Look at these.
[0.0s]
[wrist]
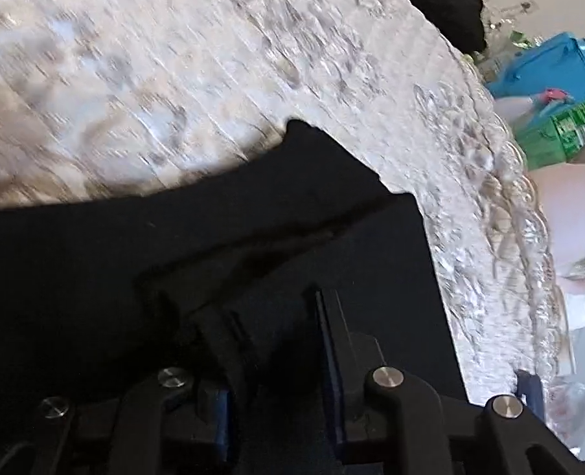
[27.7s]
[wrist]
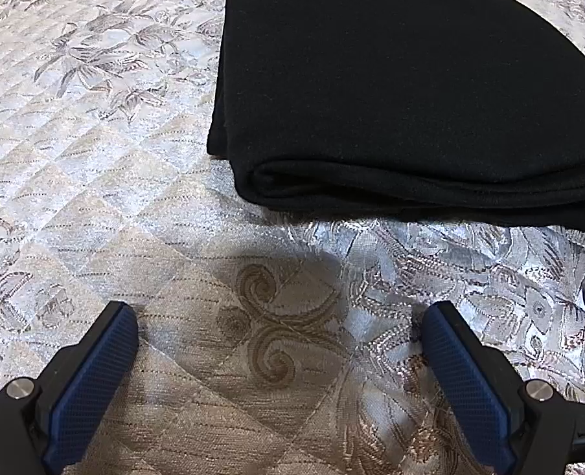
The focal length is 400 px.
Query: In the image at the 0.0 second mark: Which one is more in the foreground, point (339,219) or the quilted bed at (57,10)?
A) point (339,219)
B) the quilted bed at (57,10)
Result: B) the quilted bed at (57,10)
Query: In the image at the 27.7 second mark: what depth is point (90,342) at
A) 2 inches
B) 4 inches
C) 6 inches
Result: B) 4 inches
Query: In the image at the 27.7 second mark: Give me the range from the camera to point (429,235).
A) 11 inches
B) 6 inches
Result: B) 6 inches
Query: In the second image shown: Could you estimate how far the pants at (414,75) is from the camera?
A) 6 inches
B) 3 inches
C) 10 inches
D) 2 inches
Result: A) 6 inches
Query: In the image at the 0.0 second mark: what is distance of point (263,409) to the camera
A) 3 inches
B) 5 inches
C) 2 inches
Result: B) 5 inches
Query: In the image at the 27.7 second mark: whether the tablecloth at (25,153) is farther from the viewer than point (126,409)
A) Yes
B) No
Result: A) Yes
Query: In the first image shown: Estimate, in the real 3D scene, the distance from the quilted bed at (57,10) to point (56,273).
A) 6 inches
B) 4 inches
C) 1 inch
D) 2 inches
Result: B) 4 inches
